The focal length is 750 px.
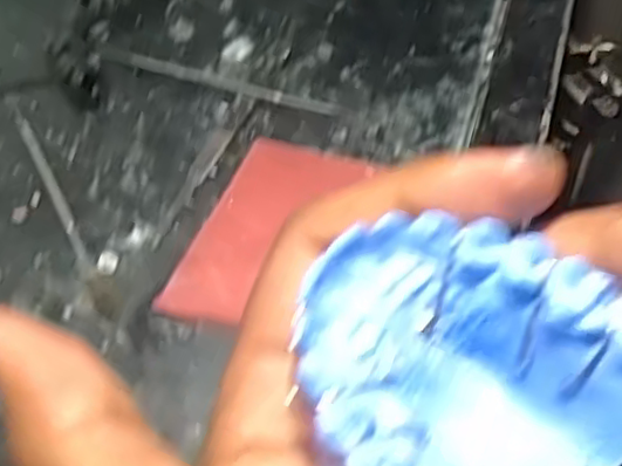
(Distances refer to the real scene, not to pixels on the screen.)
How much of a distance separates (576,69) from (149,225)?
32.1cm

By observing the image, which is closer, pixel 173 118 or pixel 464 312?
pixel 464 312

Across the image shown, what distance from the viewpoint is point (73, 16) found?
1.317 ft

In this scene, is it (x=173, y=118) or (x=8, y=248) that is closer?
(x=8, y=248)

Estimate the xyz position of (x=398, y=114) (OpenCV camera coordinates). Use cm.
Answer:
(4.2, -5.7, 36.0)

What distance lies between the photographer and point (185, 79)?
0.38m

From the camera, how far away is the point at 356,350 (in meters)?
0.13

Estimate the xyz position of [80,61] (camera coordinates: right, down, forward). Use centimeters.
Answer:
(-11.6, -8.6, 37.8)

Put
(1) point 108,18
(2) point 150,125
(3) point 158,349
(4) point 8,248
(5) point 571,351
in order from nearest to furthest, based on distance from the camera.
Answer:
(5) point 571,351
(3) point 158,349
(4) point 8,248
(2) point 150,125
(1) point 108,18

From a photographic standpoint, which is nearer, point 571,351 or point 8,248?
point 571,351

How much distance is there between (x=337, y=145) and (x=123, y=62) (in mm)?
126

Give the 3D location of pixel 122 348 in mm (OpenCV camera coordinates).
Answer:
(-74, 45, 293)

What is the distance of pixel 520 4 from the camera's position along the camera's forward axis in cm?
40.4

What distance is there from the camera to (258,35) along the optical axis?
1.301 feet

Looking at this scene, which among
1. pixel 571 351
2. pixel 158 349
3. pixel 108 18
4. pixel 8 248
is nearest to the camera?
pixel 571 351

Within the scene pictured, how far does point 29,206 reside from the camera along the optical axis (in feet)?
1.11

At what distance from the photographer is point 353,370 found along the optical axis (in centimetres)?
12.6

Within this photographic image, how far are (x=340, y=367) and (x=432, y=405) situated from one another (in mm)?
20

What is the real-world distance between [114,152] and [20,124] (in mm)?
51

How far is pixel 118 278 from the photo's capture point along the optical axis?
1.031 feet

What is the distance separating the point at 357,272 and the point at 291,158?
0.21 meters

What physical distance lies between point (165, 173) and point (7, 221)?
0.240 ft

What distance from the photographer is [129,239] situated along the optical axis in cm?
32.6
